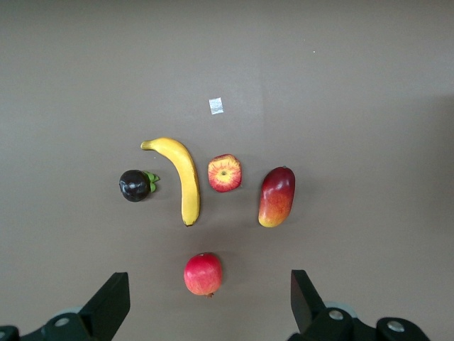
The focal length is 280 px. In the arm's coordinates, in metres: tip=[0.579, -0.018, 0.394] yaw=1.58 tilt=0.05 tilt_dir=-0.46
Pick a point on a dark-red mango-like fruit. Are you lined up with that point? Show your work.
Dark-red mango-like fruit: pixel (278, 186)
Where the gripper would land: (228, 182)
Gap right in the image ≈ 0.092 m
Gap up in the image ≈ -0.011 m
Image right, in the arm's axes = (cos(yaw), sin(yaw)) = (cos(1.58), sin(1.58)) = (-0.009, 1.000)
Image up, in the arm's axes = (-sin(yaw), cos(yaw)) = (-1.000, -0.009)
Move = gap right × image right + gap up × image up = 0.092 × (-0.009, 1.000) + (-0.011) × (-1.000, -0.009) = (0.010, 0.092) m
New position = tip + move = (0.579, -0.018) + (0.010, 0.092) = (0.589, 0.074) m
Distance to move = √(0.010² + 0.092²) = 0.093 m
Lined up (within 0.02 m)? 0.093 ≥ 0.02, so no
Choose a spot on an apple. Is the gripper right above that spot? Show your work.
Apple: pixel (224, 167)
Where the gripper would land: (228, 182)
Gap right in the image ≈ -0.007 m
Gap up in the image ≈ 0.027 m
Image right, in the arm's axes = (cos(yaw), sin(yaw)) = (cos(1.58), sin(1.58)) = (-0.009, 1.000)
Image up, in the arm's axes = (-sin(yaw), cos(yaw)) = (-1.000, -0.009)
Move = gap right × image right + gap up × image up = -0.007 × (-0.009, 1.000) + 0.027 × (-1.000, -0.009) = (-0.027, -0.007) m
New position = tip + move = (0.579, -0.018) + (-0.027, -0.007) = (0.552, -0.025) m
Distance to move = √((-0.027)² + (-0.007)²) = 0.028 m
Lined up (within 0.02 m)? 0.028 ≥ 0.02, so no
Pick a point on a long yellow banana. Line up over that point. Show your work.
Long yellow banana: pixel (167, 147)
Where the gripper would land: (228, 182)
Gap right in the image ≈ -0.115 m
Gap up in the image ≈ 0.064 m
Image right, in the arm's axes = (cos(yaw), sin(yaw)) = (cos(1.58), sin(1.58)) = (-0.009, 1.000)
Image up, in the arm's axes = (-sin(yaw), cos(yaw)) = (-1.000, -0.009)
Move = gap right × image right + gap up × image up = -0.115 × (-0.009, 1.000) + 0.064 × (-1.000, -0.009) = (-0.063, -0.116) m
New position = tip + move = (0.579, -0.018) + (-0.063, -0.116) = (0.516, -0.134) m
Distance to move = √((-0.063)² + (-0.116)²) = 0.132 m
Lined up to begin with (within 0.02 m)? 0.132 ≥ 0.02, so no
